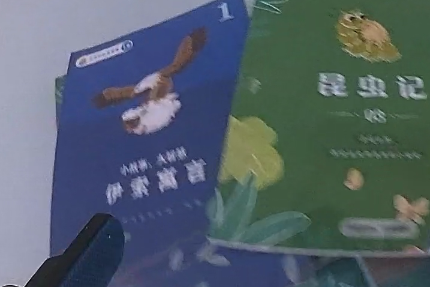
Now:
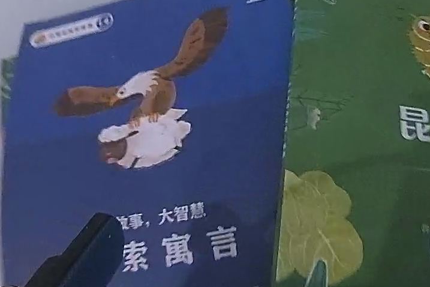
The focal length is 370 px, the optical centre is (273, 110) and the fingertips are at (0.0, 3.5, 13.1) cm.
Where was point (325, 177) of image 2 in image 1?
[258, 121]
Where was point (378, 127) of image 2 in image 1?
[301, 88]
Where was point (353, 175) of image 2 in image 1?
[279, 119]
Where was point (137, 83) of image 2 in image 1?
[147, 81]
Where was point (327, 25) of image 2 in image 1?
[272, 27]
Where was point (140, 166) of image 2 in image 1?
[148, 132]
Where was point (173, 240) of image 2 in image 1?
[164, 173]
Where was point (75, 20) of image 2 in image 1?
[106, 47]
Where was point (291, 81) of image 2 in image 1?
[241, 66]
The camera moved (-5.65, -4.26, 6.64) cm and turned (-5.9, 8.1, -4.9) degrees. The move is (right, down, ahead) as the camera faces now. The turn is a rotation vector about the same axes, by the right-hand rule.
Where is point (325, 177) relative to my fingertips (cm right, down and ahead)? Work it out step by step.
In image 1: (258, 121)
Lens distortion: small
Corrected for the turn = (258, 121) rotated by (5.9, -8.1, 4.9) degrees = (206, 79)
Parallax in x = 206 - 325 = -119 px
Pixels from centre = 206 - 273 = -67 px
Depth = (focal length * move right - pixels from centre * move ahead) / parallax = (370 * (-5.65) - (-67) * 6.64) / (-119) = (-2090.5 - (-444.88)) / (-119) = -1645.62 / (-119) = 13.8 cm
Right of the camera = (x - centre x) * depth / focal length = (325 - 273) * 13.8 / 370 = 1.9 cm
Down from the camera = (y - centre y) * depth / focal length = (177 - 110) * 13.8 / 370 = 2.5 cm
Offset = (right, down, depth) - fingertips = (1.9, 2.5, 13.8) - (0.0, 3.5, 13.1) = (1.9, -1.0, 0.7) cm
Between the fingers? maybe
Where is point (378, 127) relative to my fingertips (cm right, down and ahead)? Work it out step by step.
In image 1: (301, 88)
Lens distortion: small
Corrected for the turn = (301, 88) rotated by (5.9, -8.1, 4.9) degrees = (252, 50)
Parallax in x = 252 - 378 = -126 px
Pixels from centre = 252 - 273 = -21 px
Depth = (focal length * move right - pixels from centre * move ahead) / parallax = (370 * (-5.65) - (-21) * 6.64) / (-126) = (-2090.5 - (-139.44)) / (-126) = -1951.06 / (-126) = 15.5 cm
Right of the camera = (x - centre x) * depth / focal length = (378 - 273) * 15.5 / 370 = 4.4 cm
Down from the camera = (y - centre y) * depth / focal length = (127 - 110) * 15.5 / 370 = 0.7 cm
Offset = (right, down, depth) - fingertips = (4.4, 0.7, 15.5) - (0.0, 3.5, 13.1) = (4.4, -2.8, 2.4) cm
Between the fingers? no
